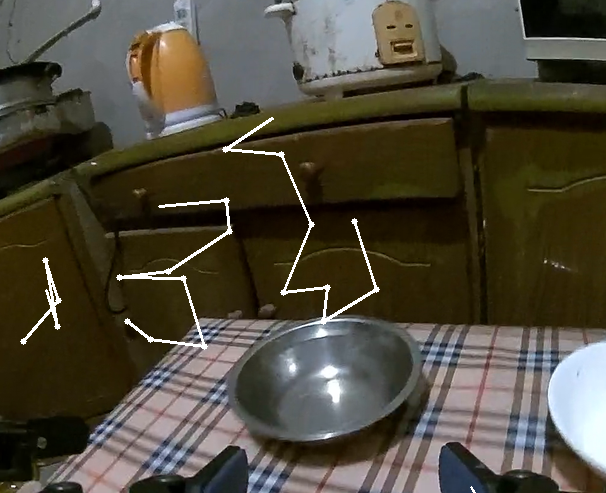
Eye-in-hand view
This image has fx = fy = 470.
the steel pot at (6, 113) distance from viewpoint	89.1 centimetres.
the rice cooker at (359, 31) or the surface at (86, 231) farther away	The surface at (86, 231).
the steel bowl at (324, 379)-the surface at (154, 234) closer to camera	The steel bowl at (324, 379).
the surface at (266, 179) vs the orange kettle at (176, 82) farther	The orange kettle at (176, 82).
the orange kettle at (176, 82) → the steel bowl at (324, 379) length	70.3 centimetres.
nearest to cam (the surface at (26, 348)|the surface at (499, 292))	The surface at (499, 292).
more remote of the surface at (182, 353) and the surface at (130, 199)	The surface at (130, 199).
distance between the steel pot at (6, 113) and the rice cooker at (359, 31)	77.4 centimetres.
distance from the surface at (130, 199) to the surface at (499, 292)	68.4 centimetres.
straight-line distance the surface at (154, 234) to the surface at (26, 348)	45.9 centimetres.
